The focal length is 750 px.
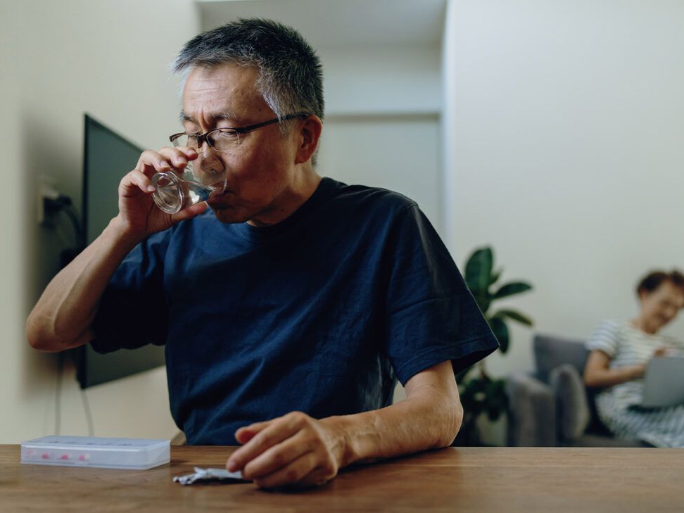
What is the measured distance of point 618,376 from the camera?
3684mm

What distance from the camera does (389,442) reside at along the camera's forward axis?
3.20 feet

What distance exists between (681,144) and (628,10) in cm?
89

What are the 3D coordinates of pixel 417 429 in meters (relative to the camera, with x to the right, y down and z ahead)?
(0.10, 0.24, 1.03)

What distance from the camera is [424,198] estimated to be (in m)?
5.55

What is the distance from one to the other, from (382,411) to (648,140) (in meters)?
4.18

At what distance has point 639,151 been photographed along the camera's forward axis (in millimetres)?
4656

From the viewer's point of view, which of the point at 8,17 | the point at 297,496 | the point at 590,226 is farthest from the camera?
the point at 590,226

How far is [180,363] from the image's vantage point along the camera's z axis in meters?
1.34

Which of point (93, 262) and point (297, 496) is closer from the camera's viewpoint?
point (297, 496)

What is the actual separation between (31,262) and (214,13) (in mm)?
3121

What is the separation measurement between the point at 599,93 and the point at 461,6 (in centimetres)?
100

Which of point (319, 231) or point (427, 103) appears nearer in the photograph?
point (319, 231)

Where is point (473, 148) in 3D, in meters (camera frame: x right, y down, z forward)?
(0.82, -0.67, 4.69)

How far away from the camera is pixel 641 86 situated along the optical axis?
4680 mm

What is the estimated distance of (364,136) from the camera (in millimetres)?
5568

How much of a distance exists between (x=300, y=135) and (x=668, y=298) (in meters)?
3.27

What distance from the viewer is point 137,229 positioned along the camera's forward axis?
1288 mm

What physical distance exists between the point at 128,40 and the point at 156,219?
2142 mm

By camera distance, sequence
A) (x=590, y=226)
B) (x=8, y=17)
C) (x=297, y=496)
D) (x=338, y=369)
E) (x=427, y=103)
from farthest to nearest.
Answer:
(x=427, y=103) > (x=590, y=226) > (x=8, y=17) > (x=338, y=369) > (x=297, y=496)

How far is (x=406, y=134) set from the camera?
219 inches

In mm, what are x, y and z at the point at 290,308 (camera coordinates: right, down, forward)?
(-90, 90, 1302)

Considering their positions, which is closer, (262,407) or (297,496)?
(297,496)
